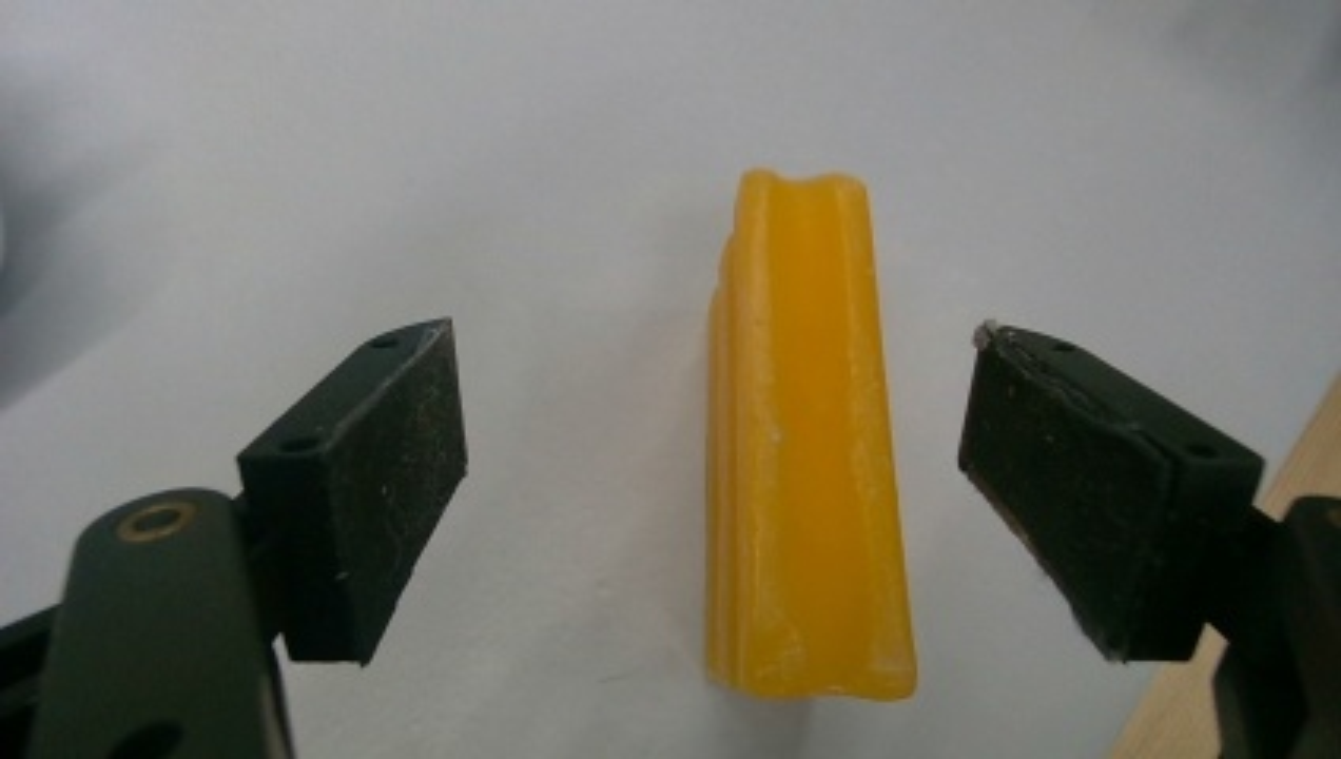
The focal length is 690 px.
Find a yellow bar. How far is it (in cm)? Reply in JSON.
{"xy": [808, 586], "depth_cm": 12.5}
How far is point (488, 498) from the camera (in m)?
0.190
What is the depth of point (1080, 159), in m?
0.247
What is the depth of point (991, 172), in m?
0.242
